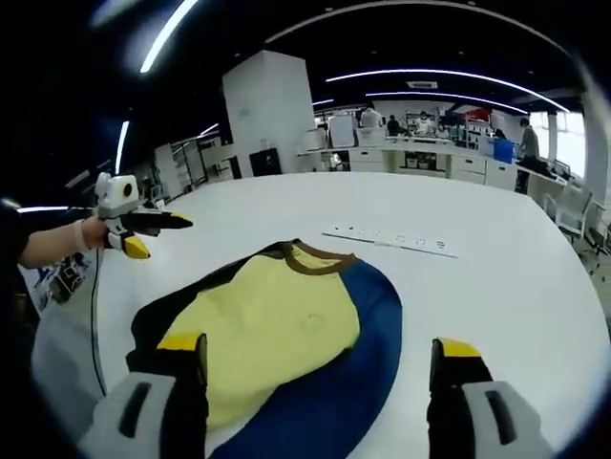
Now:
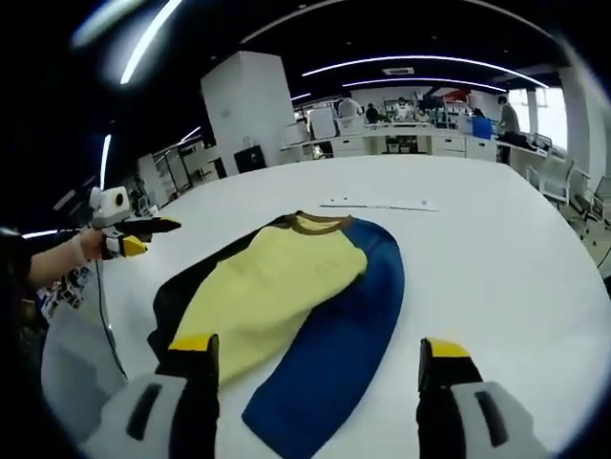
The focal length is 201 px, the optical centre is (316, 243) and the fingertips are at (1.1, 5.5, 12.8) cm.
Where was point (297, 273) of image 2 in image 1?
[279, 324]
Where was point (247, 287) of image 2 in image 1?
[224, 330]
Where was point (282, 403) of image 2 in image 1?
out of view
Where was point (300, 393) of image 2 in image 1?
out of view
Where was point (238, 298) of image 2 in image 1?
[212, 343]
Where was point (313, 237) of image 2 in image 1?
[307, 277]
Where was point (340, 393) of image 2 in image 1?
out of view
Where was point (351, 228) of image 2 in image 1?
[352, 273]
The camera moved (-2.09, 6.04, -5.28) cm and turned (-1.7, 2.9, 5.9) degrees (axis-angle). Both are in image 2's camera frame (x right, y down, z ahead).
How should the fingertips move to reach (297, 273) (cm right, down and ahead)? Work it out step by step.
In image 1: (279, 324)
Lens distortion: too large to triangulate
Depth ≈ 30.1 cm
Right of the camera = (x − centre x) × depth / focal length = (297 − 316) × 30.1 / 201 = -2.8 cm
Down from the camera = (y − centre y) × depth / focal length = (273 − 243) × 30.1 / 201 = 4.5 cm
From the fingertips = (right, down, depth) − fingertips = (-2.8, 4.5, 30.1) − (1.1, 5.5, 12.8) = (-3.9, -1.0, 17.3) cm
Would the fingertips close on that exact spot? no
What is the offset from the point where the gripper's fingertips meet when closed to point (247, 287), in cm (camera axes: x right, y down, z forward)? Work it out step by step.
In image 1: (224, 330)
Lens distortion: too large to triangulate
Depth ≈ 29.3 cm
Right of the camera ≈ -10.6 cm
Down from the camera ≈ 6.7 cm
From the fingertips = (right, down, depth) − fingertips = (-10.6, 6.7, 29.3) − (1.1, 5.5, 12.8) = (-11.7, 1.2, 16.5) cm
Would the fingertips close on that exact spot? no
